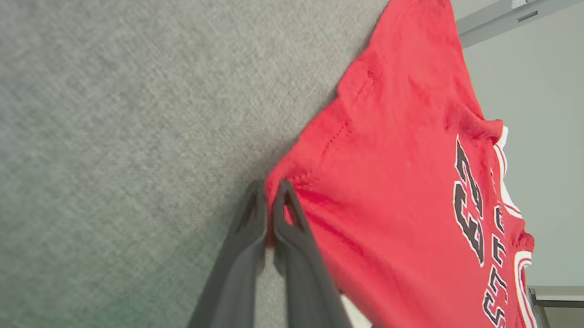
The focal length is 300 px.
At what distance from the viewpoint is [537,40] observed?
62.1cm

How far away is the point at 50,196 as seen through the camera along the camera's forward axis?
0.202ft

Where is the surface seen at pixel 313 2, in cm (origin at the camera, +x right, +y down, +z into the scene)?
(1.0, -7.6, 14.4)

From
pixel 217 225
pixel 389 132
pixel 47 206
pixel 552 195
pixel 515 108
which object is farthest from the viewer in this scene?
pixel 552 195

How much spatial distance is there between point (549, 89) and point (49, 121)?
870 mm

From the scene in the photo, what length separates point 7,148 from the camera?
0.057m

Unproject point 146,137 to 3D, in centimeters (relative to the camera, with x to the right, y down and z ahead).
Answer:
(-4.0, -0.7, 7.8)

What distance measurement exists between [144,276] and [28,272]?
0.084ft

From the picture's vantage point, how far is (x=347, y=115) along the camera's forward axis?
14.2cm

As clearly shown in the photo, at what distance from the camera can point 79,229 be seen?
0.211ft

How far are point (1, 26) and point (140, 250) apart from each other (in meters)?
0.061

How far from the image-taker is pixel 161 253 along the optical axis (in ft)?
0.252

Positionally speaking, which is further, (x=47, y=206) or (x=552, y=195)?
(x=552, y=195)

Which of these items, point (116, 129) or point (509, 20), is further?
point (509, 20)

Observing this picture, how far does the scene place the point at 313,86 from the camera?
13.2 cm

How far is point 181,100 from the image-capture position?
86 millimetres

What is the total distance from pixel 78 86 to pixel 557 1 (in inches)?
30.67
